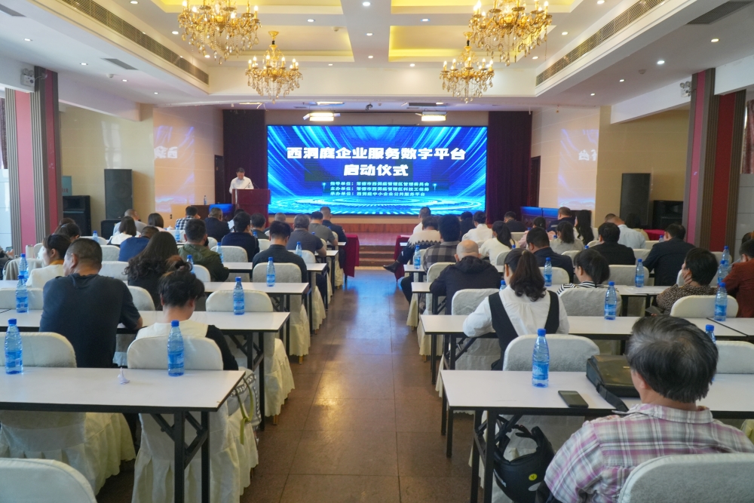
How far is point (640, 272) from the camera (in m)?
4.735
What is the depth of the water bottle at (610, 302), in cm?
354.1
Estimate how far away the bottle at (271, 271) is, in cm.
456.5
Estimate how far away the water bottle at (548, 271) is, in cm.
466.0
